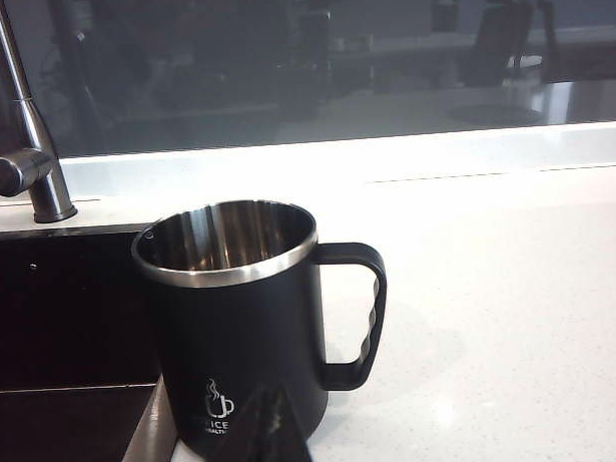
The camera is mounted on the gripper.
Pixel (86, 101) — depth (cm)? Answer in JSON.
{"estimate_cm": 58.9}
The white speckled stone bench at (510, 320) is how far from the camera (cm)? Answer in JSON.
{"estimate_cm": 32.0}
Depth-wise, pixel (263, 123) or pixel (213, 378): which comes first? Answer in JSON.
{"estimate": "pixel (213, 378)"}
